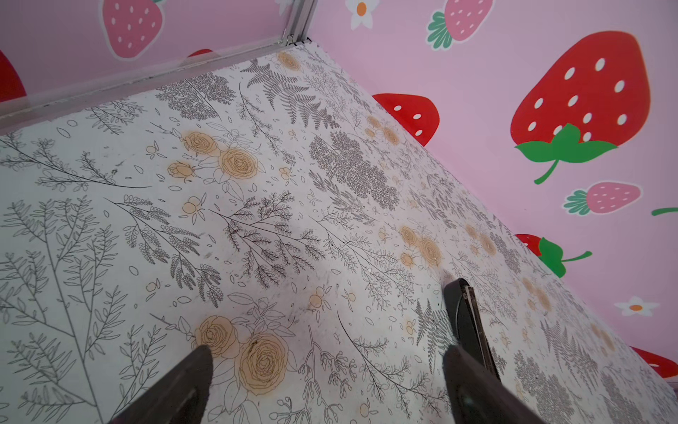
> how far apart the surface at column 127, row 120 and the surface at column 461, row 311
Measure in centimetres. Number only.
40.6
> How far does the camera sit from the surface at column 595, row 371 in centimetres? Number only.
42.0
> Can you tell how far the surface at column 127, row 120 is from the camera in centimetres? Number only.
22.0
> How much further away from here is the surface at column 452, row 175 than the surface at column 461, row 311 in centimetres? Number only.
20.9
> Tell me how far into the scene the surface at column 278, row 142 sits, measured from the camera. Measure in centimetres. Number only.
30.1
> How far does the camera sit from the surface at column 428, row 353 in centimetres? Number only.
26.4
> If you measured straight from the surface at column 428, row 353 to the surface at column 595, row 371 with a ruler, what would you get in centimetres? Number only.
41.2
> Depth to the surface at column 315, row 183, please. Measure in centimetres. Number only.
29.9
